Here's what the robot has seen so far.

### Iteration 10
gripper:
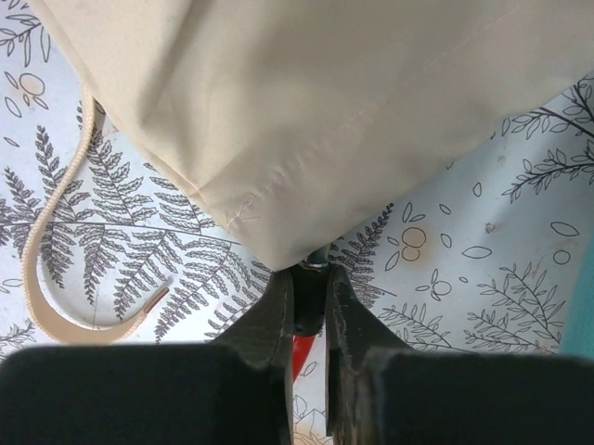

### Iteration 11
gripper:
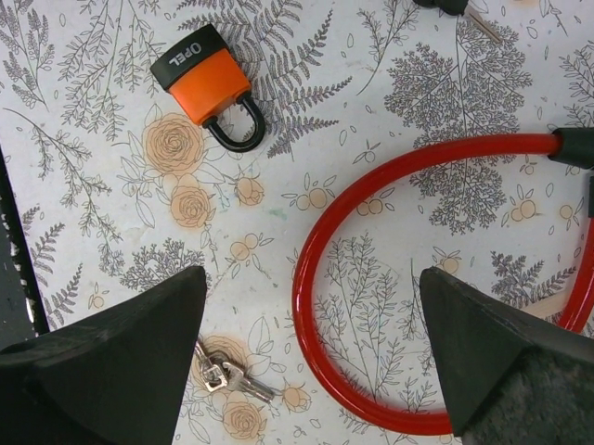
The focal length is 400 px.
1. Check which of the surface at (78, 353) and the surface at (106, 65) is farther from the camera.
The surface at (106, 65), by depth.
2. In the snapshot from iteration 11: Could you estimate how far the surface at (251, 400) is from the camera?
It's about 0.267 metres away.
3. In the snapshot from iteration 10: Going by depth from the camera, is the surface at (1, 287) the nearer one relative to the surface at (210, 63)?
no
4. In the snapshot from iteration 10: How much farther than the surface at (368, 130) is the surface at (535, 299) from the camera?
0.035 metres.
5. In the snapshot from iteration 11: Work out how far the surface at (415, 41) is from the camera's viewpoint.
The depth is 0.246 metres.
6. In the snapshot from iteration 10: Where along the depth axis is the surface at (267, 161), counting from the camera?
The camera is 0.121 metres from the surface at (267, 161).
